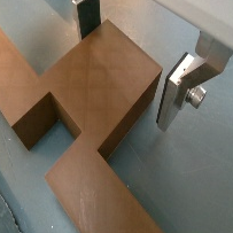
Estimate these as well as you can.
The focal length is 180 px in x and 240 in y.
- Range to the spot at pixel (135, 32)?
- about 19.4 cm
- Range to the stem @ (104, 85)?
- about 12.8 cm
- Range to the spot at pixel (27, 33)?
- about 18.6 cm
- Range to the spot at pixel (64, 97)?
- about 12.3 cm
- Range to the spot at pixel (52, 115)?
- about 14.0 cm
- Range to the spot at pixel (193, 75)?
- about 10.2 cm
